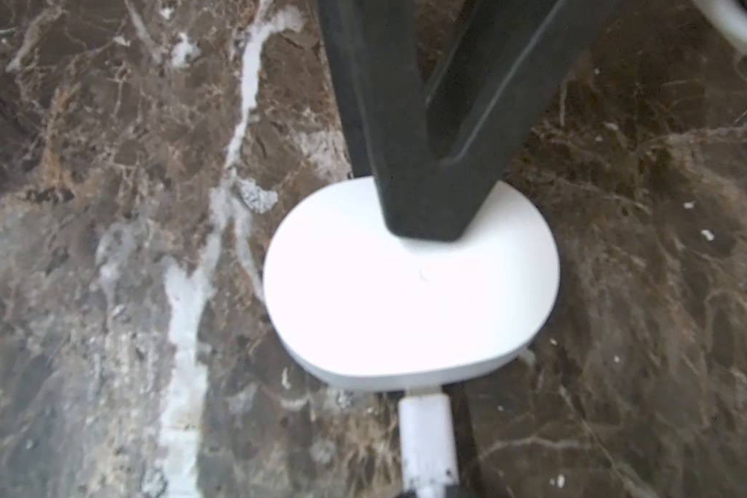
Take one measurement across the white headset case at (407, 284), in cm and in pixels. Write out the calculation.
Actual span ≈ 5.9 cm
Edge pixels: (263, 284), (558, 284)
Apparent span = 558 − 263 = 295 px
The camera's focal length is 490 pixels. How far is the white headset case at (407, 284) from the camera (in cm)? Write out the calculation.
Distance from the camera = focal length × actual span / apparent span = 490 × 5.9 / 295 = 9.8 cm
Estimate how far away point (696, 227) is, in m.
0.135
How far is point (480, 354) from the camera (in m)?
0.092
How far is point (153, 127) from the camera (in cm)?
13.4
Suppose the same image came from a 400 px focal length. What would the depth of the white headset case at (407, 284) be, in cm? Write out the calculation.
Distance from the camera = focal length × actual span / apparent span = 400 × 5.9 / 295 = 8.0 cm
